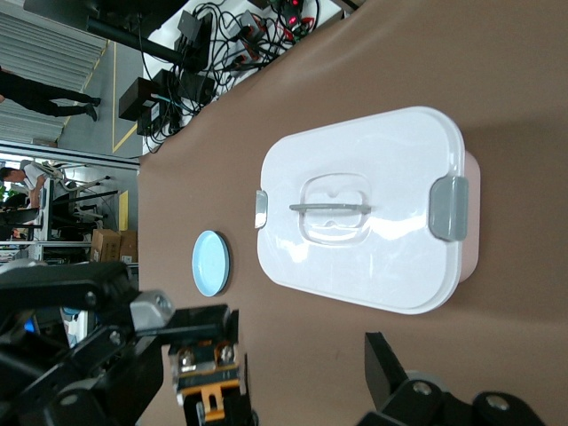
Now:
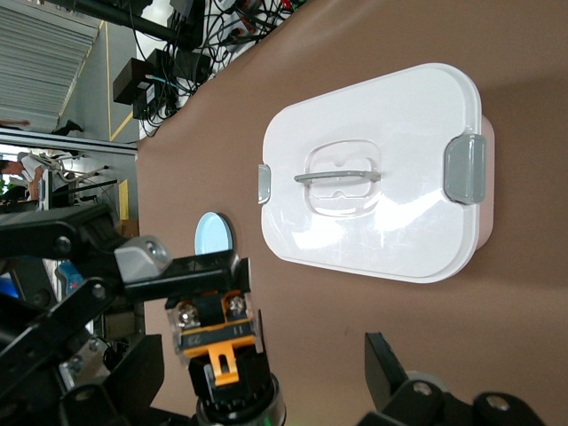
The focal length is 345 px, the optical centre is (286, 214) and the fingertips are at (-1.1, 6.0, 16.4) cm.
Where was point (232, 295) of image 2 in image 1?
[223, 345]
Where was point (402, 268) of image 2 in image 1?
[389, 298]
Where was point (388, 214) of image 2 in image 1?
[377, 246]
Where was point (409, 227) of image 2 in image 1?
[396, 260]
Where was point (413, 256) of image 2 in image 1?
[399, 287]
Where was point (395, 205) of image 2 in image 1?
[383, 238]
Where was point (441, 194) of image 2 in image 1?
[426, 231]
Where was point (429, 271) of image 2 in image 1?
[415, 302]
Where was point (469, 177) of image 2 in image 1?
[451, 216]
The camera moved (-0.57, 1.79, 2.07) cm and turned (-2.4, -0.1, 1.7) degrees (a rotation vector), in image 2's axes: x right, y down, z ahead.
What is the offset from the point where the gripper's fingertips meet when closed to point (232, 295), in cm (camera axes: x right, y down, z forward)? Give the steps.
Match in image 1: (223, 345)
Lens distortion: small
Corrected for the turn = (223, 345) rotated by (2.4, 0.1, -1.7) degrees = (228, 330)
Disparity in y = 330 - 295 = 35 px
Pixels from centre = 330 - 214 = 116 px
Depth = (focal length * move down - pixels from centre * move ahead) / disparity = (345 * 1.79 - 116 * 2.07) / 35 = (617.55 - 240.12) / 35 = 377.43 / 35 = 10.8 cm
Right of the camera = (x - centre x) * depth / focal length = (232 - 286) * 10.8 / 345 = -1.7 cm
Down from the camera = (y - centre y) * depth / focal length = (295 - 214) * 10.8 / 345 = 2.5 cm
From the fingertips = (right, down, depth) - fingertips = (-1.7, 2.5, 10.8) - (-1.1, 6.0, 16.4) = (-0.6, -3.5, -5.6) cm
Is that point where the fingertips would close? no
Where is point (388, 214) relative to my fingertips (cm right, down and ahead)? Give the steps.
Match in image 1: (377, 246)
Lens distortion: small
Corrected for the turn = (377, 246) rotated by (2.4, 0.1, -1.7) degrees = (378, 229)
Disparity in y = 229 - 214 = 15 px
Pixels from centre = 229 - 214 = 15 px
Depth = (focal length * move down - pixels from centre * move ahead) / disparity = (345 * 1.79 - 15 * 2.07) / 15 = (617.55 - 31.05) / 15 = 586.5 / 15 = 39.1 cm
Right of the camera = (x - centre x) * depth / focal length = (388 - 286) * 39.1 / 345 = 11.6 cm
Down from the camera = (y - centre y) * depth / focal length = (214 - 214) * 39.1 / 345 = 0.0 cm
From the fingertips = (right, down, depth) - fingertips = (11.6, 0.0, 39.1) - (-1.1, 6.0, 16.4) = (12.7, -6.0, 22.7) cm
Is that point where the fingertips would close? no
